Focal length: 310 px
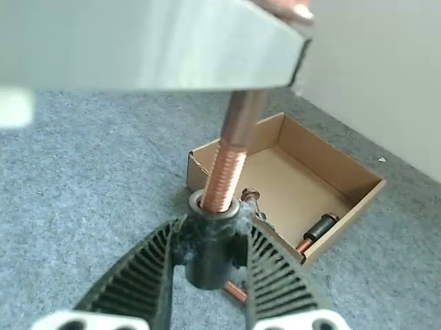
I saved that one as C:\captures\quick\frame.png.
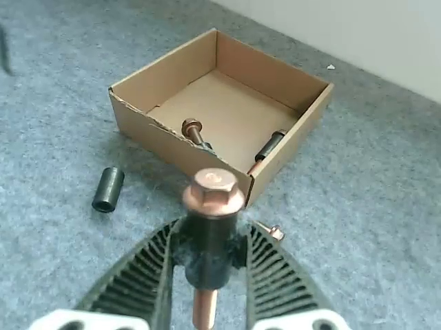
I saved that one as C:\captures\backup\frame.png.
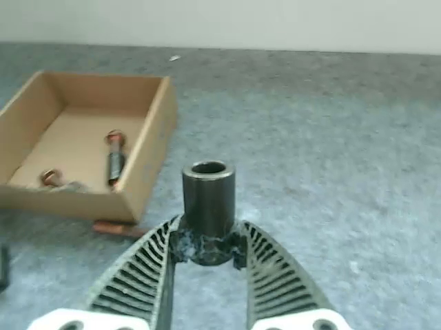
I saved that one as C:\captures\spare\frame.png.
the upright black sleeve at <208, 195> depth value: 0.10 m
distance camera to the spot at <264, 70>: 0.41 m
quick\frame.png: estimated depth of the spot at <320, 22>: 0.48 m
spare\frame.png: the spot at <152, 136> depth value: 0.28 m
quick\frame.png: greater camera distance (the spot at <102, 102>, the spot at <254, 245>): the spot at <102, 102>
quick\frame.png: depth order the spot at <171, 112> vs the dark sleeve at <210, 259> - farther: the spot at <171, 112>
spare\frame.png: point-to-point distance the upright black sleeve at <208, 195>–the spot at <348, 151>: 0.25 m
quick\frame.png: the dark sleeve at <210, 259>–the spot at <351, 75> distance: 0.45 m
